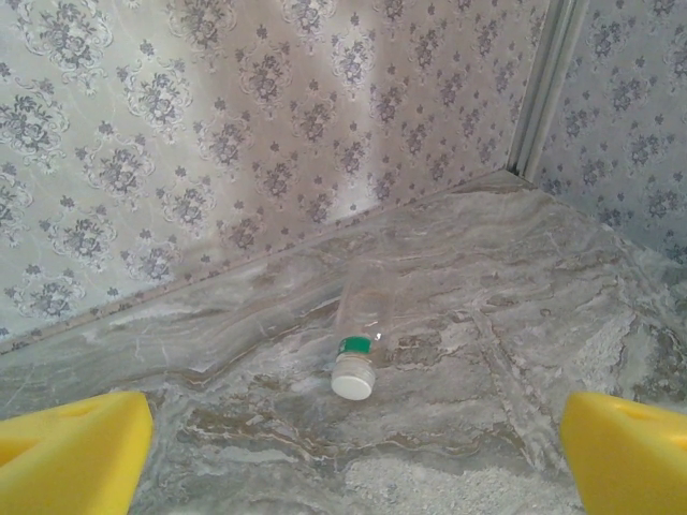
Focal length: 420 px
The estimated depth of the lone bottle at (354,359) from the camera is 15.6 inches.
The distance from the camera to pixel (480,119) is 27.5 inches.
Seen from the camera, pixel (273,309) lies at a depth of 20.1 inches.
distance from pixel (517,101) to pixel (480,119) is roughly 3.5 inches
